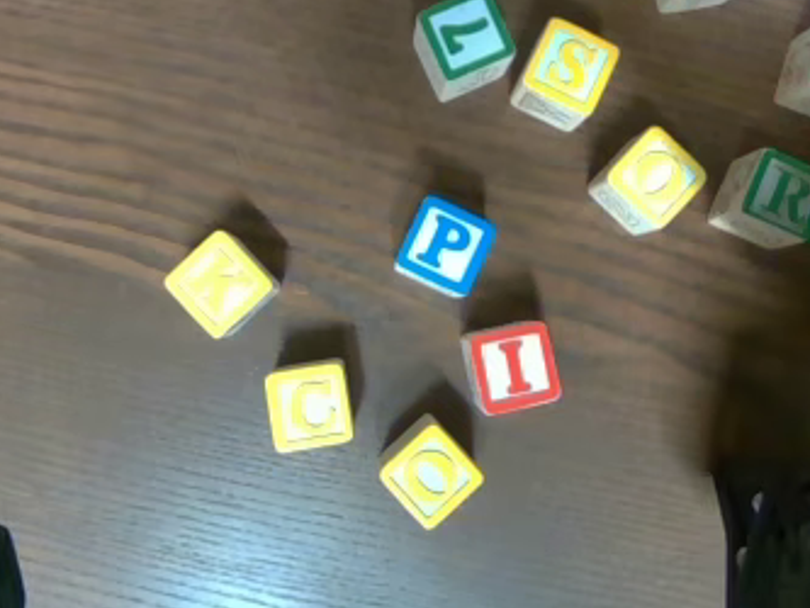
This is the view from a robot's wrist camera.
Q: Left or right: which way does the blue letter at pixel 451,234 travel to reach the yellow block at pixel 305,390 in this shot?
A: left
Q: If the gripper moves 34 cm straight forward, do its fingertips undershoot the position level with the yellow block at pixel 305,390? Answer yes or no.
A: no
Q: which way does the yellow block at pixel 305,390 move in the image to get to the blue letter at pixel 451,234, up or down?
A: up
